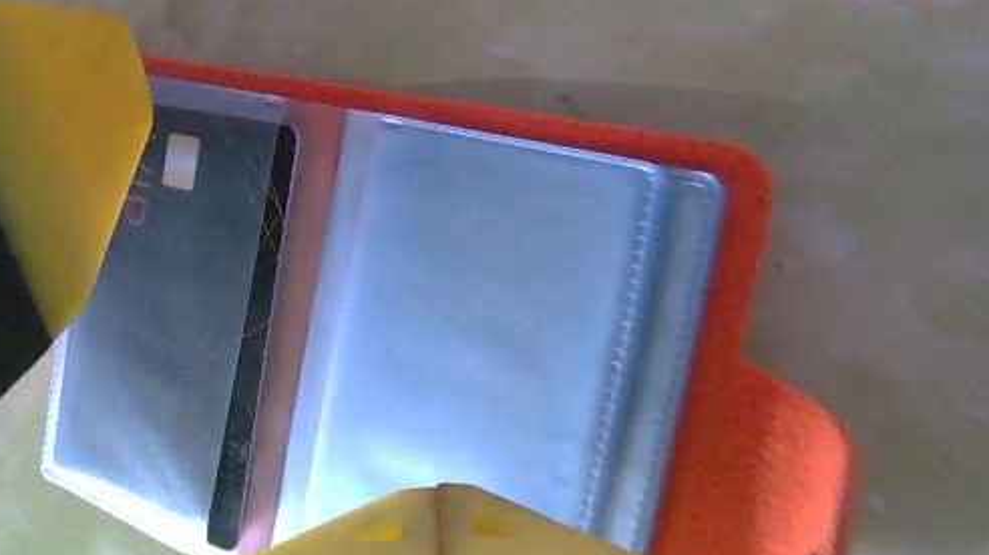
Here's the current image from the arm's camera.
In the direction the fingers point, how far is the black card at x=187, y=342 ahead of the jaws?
About 6.6 cm.

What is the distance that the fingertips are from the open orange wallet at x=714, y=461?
5.6 cm away.

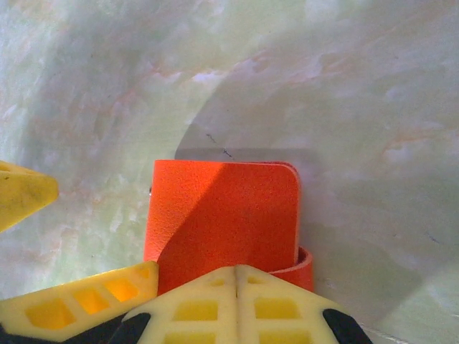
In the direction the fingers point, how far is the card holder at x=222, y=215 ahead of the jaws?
About 1.9 cm.

